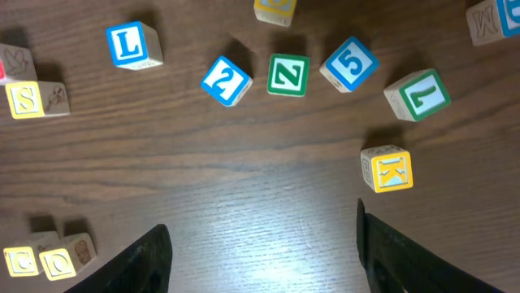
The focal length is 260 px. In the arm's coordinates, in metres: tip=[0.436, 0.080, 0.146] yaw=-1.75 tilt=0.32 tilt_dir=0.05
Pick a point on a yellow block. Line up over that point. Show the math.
Yellow block: pixel (22, 92)
Going straight down, the gripper lands at: (270, 163)
Error right in the picture ~ -0.212 m
Error up in the picture ~ 0.063 m
Picture right, in the arm's axes = (cos(yaw), sin(yaw)) = (cos(-1.75), sin(-1.75)) = (-0.178, -0.984)
Picture up, in the arm's axes = (-sin(yaw), cos(yaw)) = (0.984, -0.178)
Move = error right * picture right + error up * picture up = -0.212 * (-0.178, -0.984) + 0.063 * (0.984, -0.178) = (0.100, 0.197) m
Target = tip + move = (0.436, 0.080) + (0.100, 0.197) = (0.536, 0.277) m
Length of the move = sqrt(0.100**2 + 0.197**2) = 0.221 m
Already lined up (within 0.02 m)? 0.221 >= 0.02, so no
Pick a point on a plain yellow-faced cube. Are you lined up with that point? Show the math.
Plain yellow-faced cube: pixel (71, 253)
Going straight down, the gripper lands at: (270, 163)
Error right in the picture ~ -0.189 m
Error up in the picture ~ -0.087 m
Picture right, in the arm's axes = (cos(yaw), sin(yaw)) = (cos(-1.75), sin(-1.75)) = (-0.178, -0.984)
Picture up, in the arm's axes = (-sin(yaw), cos(yaw)) = (0.984, -0.178)
Move = error right * picture right + error up * picture up = -0.189 * (-0.178, -0.984) + (-0.087) * (0.984, -0.178) = (-0.052, 0.201) m
Target = tip + move = (0.436, 0.080) + (-0.052, 0.201) = (0.384, 0.281) m
Length of the move = sqrt((-0.052)**2 + 0.201**2) = 0.208 m
Lined up (within 0.02 m)? 0.208 >= 0.02, so no
